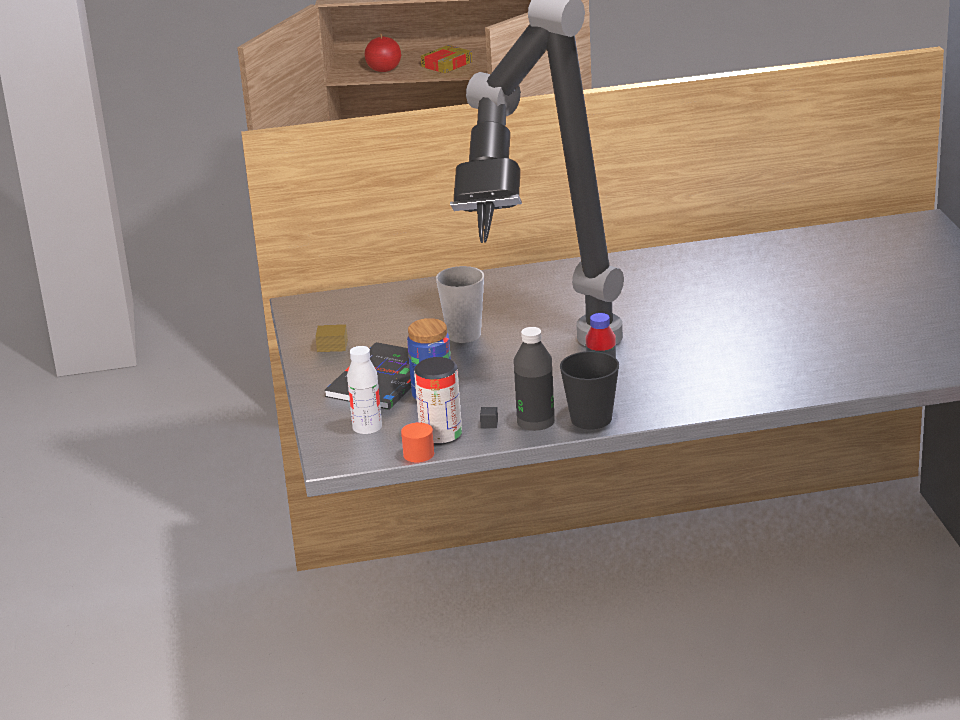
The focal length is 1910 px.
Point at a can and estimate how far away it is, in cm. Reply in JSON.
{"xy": [439, 398], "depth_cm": 289.3}
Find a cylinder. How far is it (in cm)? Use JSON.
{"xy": [417, 442], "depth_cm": 287.7}
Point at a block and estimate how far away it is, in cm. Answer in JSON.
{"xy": [489, 417], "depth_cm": 295.9}
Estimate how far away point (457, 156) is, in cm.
343.2
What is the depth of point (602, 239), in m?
3.091
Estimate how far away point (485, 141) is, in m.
2.927
